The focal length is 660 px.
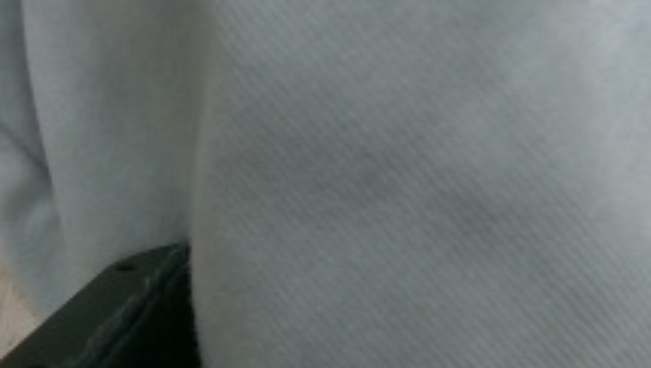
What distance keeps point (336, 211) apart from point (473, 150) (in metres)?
0.016

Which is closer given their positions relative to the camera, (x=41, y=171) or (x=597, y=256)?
(x=597, y=256)

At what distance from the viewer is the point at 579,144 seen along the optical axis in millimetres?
68

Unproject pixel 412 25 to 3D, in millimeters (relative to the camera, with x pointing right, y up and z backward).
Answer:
(10, 17, -72)

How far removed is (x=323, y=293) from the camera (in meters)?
0.070

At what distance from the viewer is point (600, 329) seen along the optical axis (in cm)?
6.3

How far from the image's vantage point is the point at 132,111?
0.092 metres

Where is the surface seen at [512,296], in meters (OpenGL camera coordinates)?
(0.019, -0.012, -0.066)

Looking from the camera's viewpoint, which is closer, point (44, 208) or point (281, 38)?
point (281, 38)

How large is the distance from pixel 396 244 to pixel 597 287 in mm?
21

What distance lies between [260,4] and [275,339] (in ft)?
0.119

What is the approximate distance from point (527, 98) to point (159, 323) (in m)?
0.049

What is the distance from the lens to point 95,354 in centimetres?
6.7

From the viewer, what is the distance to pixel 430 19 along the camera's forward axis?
73 mm

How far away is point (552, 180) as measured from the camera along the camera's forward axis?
0.218 ft

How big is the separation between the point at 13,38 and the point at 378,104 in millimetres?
63

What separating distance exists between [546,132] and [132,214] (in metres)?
0.057

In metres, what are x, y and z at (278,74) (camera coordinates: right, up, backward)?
(-0.005, 0.012, -0.073)

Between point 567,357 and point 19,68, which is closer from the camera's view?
point 567,357

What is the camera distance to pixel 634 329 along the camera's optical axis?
6.2 centimetres

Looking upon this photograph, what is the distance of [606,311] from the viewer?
2.48 inches
